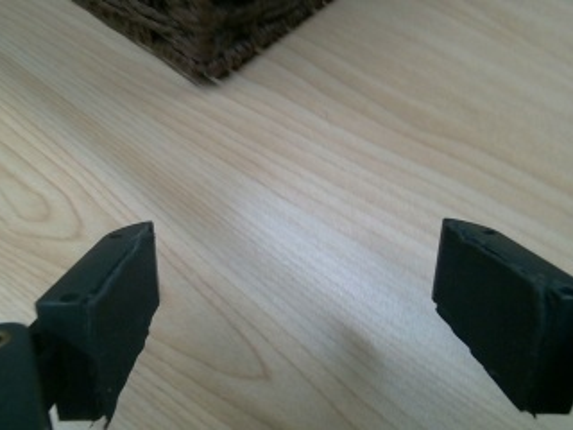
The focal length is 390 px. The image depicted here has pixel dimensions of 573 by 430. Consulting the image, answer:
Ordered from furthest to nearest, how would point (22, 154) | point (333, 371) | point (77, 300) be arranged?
point (22, 154)
point (333, 371)
point (77, 300)

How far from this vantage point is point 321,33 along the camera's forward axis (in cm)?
19.9

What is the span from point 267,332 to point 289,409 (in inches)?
0.89

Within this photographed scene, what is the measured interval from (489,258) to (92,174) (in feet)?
0.427

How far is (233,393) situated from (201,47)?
12.5cm

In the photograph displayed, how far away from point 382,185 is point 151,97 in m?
0.103

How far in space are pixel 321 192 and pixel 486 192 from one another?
6.8cm

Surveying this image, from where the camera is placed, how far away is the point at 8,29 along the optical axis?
0.564 feet

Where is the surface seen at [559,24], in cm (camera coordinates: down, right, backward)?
(-11.0, 15.6, -23.1)

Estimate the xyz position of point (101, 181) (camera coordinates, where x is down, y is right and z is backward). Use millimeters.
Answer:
(-12, -68, -139)

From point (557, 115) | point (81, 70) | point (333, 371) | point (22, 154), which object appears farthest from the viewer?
point (557, 115)

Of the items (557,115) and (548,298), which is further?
(557,115)

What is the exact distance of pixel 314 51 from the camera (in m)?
0.192

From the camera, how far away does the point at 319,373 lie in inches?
4.62

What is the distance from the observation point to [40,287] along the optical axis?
118mm

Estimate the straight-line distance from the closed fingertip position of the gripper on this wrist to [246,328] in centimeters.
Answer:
3.4

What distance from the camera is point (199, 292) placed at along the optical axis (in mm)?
124

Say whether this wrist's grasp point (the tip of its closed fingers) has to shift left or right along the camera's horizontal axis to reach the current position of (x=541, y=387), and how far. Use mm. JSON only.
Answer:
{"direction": "right", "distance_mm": 42}

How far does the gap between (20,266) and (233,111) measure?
98mm

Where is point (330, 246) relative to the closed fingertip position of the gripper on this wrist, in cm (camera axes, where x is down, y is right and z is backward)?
(0.5, 1.3, -2.7)

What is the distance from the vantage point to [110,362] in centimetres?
6.6

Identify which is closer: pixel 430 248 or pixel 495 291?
pixel 495 291

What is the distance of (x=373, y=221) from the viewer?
0.147 meters

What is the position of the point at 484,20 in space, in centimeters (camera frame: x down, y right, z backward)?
(-10.9, 11.1, -22.4)

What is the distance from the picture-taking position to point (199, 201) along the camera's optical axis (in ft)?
0.463

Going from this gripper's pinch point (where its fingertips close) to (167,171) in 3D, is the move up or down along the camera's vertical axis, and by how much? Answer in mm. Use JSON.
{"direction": "up", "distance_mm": 23}

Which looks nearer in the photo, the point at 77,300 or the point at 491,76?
the point at 77,300
